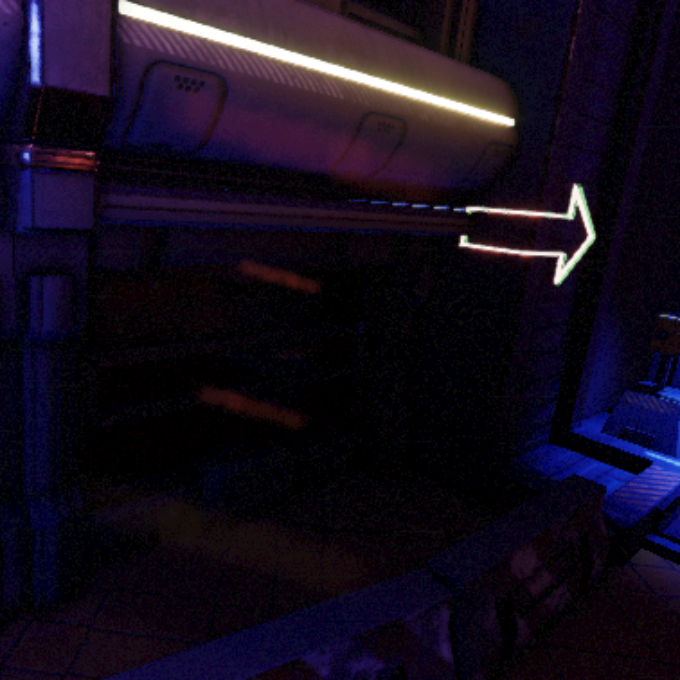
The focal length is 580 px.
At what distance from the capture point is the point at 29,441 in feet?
13.1

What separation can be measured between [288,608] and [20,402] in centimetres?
270

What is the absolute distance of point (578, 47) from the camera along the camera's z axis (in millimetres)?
5976

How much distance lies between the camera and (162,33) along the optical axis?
3.20 metres

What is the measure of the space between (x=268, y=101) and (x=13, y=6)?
1690mm

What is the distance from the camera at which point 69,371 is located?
420 centimetres

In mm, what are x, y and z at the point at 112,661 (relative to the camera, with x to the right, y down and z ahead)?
(-1627, 2265, 3923)

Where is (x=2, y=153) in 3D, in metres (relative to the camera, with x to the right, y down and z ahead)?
(-1.87, -1.03, 2.95)

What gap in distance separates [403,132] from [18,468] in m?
4.13

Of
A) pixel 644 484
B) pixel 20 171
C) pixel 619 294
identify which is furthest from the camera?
pixel 619 294

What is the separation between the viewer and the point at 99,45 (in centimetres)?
283

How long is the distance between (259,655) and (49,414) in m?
2.27

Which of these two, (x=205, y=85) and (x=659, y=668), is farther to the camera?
(x=659, y=668)

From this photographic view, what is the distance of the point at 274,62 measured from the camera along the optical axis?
12.6 feet

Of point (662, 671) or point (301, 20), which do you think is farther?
point (662, 671)

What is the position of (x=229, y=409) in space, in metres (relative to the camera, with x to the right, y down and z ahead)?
(-1.20, 0.72, 5.95)

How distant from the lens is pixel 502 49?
249 inches

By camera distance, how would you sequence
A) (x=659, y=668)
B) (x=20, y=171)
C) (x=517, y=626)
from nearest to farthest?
(x=20, y=171)
(x=517, y=626)
(x=659, y=668)

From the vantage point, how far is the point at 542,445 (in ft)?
27.8

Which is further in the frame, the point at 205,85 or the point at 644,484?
the point at 644,484

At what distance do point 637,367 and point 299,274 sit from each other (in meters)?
8.03

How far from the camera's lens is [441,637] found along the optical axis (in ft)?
12.8

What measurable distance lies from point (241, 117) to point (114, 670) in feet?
12.8
